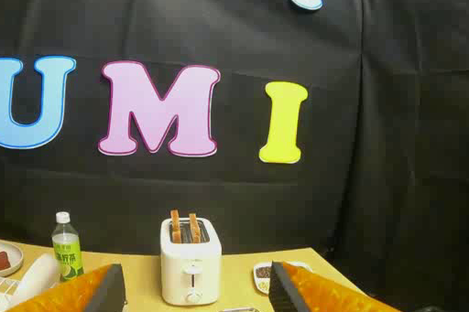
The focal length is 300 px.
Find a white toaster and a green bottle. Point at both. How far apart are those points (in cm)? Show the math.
White toaster: at (190, 260), depth ≈ 52.1 cm
Green bottle: at (67, 247), depth ≈ 54.4 cm
Offset in the image plane ≈ 25.8 cm
Depth offset = 54.4 - 52.1 = 2.3 cm
Straight-line distance = √(offset in the image plane² + depth offset²) = √(25.8² + 2.3²) = 25.9 cm
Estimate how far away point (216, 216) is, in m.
0.890
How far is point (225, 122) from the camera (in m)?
0.883
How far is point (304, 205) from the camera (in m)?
0.985
